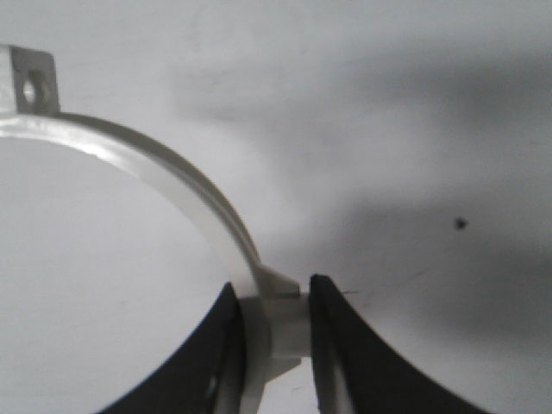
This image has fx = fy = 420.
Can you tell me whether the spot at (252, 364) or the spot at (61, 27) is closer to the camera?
the spot at (252, 364)
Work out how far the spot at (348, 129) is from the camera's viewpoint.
18.2cm
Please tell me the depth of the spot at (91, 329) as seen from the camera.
21.2cm
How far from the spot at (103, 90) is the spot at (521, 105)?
17.7cm
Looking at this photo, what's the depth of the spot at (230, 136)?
18.8cm
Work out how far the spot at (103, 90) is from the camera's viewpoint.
19.1cm
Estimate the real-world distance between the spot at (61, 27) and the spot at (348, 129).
13.3cm
